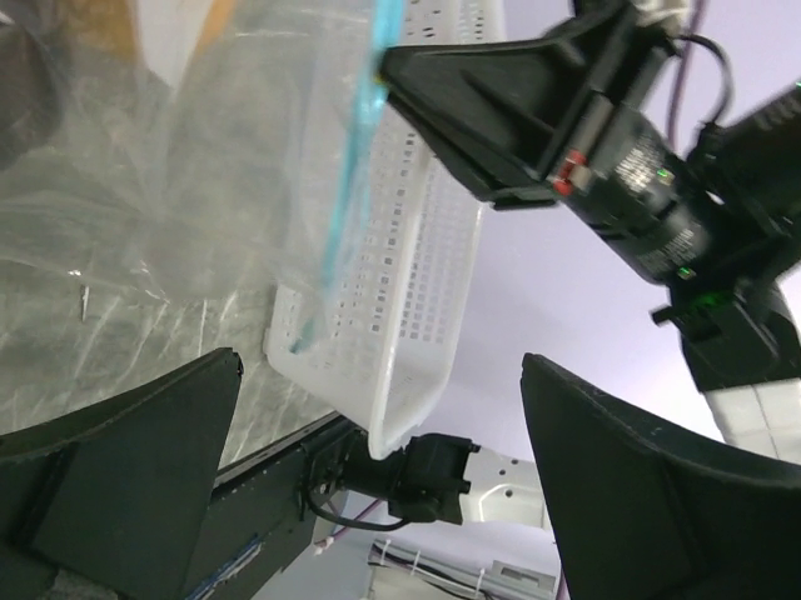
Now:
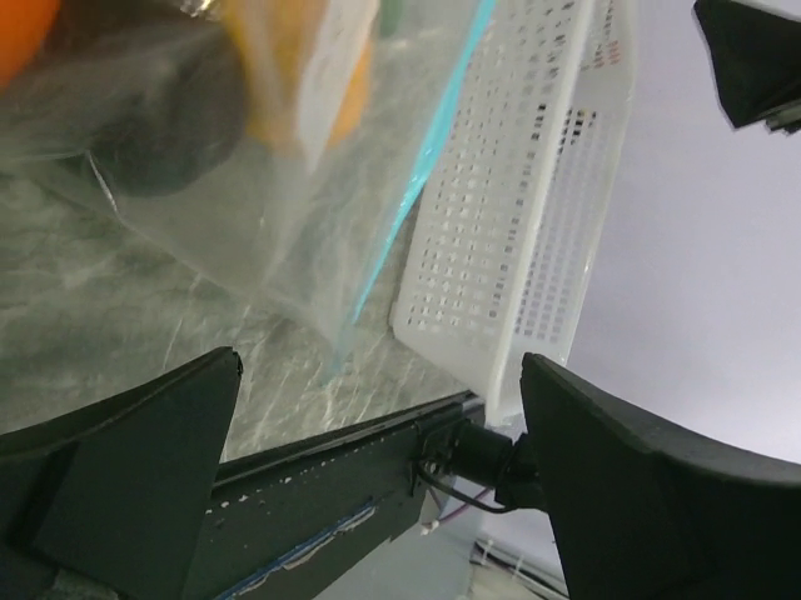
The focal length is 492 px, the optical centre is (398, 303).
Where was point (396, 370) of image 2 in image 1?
[275, 398]
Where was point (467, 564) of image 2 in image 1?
[366, 566]
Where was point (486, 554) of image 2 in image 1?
[384, 554]
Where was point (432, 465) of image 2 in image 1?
[322, 486]
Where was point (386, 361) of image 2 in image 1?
[263, 390]
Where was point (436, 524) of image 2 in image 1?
[330, 540]
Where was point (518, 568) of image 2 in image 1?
[416, 563]
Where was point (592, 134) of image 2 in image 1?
hidden
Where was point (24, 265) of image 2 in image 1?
out of view
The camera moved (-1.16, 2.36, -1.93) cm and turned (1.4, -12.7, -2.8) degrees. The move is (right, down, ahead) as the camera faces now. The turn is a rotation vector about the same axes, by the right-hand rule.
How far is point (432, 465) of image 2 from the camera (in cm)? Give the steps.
Match in image 1: (322, 486)
Lens distortion: small
Corrected for the turn = (322, 486) rotated by (-1.4, 12.7, 2.8) degrees = (422, 496)
Parallax in y = 496 - 465 = 31 px
Pixels from centre = 496 - 303 = 193 px
Depth = (focal length · move down - pixels from centre · move ahead) / parallax = (492 · 2.36 - 193 · (-1.93)) / 31 = (1161.12 - (-372.49)) / 31 = 1533.61 / 31 = 49.5 cm
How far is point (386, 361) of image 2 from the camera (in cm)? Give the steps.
Match in image 1: (263, 390)
Lens distortion: small
Corrected for the turn = (263, 390) rotated by (-1.4, 12.7, 2.8) degrees = (371, 395)
Parallax in y = 395 - 361 = 34 px
Pixels from centre = 395 - 303 = 92 px
Depth = (focal length · move down - pixels from centre · move ahead) / parallax = (492 · 2.36 - 92 · (-1.93)) / 34 = (1161.12 - (-177.56)) / 34 = 1338.68 / 34 = 39.4 cm
